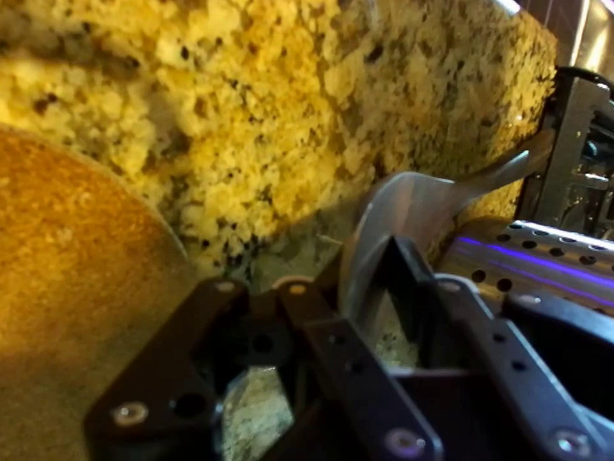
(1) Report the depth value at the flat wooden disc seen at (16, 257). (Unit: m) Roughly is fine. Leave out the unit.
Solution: 0.12
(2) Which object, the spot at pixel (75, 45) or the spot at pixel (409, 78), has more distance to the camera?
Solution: spot at pixel (409, 78)
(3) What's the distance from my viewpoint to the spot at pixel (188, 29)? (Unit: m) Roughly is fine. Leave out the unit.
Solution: 0.15
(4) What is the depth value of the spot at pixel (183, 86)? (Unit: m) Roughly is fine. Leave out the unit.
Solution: 0.15
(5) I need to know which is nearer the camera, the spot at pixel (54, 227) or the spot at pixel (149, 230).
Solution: spot at pixel (54, 227)
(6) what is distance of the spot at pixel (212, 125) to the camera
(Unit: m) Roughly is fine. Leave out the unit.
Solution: 0.16
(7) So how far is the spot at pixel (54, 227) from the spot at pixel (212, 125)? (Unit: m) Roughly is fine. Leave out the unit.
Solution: 0.06
